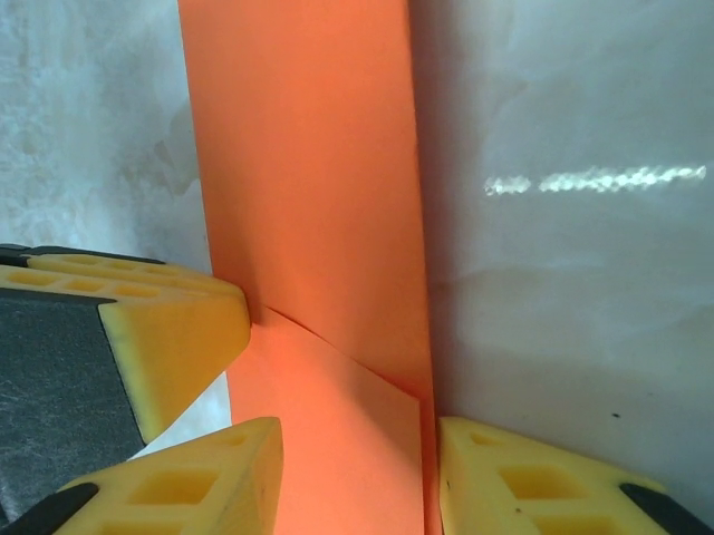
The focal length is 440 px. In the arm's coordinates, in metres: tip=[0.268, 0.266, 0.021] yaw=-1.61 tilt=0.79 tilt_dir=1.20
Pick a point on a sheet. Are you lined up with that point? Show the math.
Sheet: pixel (312, 178)
Spot straight below the gripper: (378, 426)
Offset right in the image ~ -0.020 m
Offset up in the image ~ 0.054 m
Image right, in the arm's axes = (cos(yaw), sin(yaw)) = (cos(-1.61), sin(-1.61)) = (-0.039, -0.999)
Image up, in the arm's axes = (-sin(yaw), cos(yaw)) = (0.999, -0.039)
Move = offset right * image right + offset up * image up = -0.020 * (-0.039, -0.999) + 0.054 * (0.999, -0.039) = (0.055, 0.018) m
New position = tip + move = (0.268, 0.266) + (0.055, 0.018) = (0.323, 0.284) m
Distance to move = sqrt(0.055**2 + 0.018**2) = 0.058 m
Lined up (within 0.02 m)? 0.058 >= 0.02, so no
